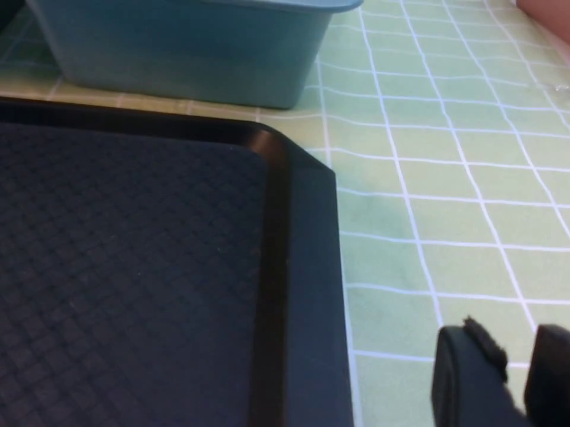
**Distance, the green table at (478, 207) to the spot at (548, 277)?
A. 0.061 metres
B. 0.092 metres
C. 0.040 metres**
A

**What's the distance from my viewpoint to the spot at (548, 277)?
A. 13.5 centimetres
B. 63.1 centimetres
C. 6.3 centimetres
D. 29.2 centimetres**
D

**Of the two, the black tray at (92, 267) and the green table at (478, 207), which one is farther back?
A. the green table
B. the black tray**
A

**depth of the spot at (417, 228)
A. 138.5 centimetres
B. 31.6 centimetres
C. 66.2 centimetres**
B

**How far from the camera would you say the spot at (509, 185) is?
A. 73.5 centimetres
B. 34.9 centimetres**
B

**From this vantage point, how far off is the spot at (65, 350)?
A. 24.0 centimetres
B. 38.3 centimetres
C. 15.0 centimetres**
A

